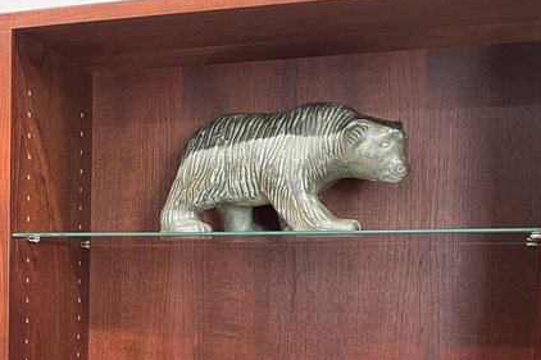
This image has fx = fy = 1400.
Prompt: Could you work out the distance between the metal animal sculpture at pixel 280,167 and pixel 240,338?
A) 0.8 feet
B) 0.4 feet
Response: A) 0.8 feet

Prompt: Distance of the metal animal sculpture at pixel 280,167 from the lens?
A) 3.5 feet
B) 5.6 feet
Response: B) 5.6 feet

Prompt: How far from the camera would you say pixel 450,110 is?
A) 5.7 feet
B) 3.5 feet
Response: A) 5.7 feet

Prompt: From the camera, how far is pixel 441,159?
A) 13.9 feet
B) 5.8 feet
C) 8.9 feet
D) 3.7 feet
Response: B) 5.8 feet

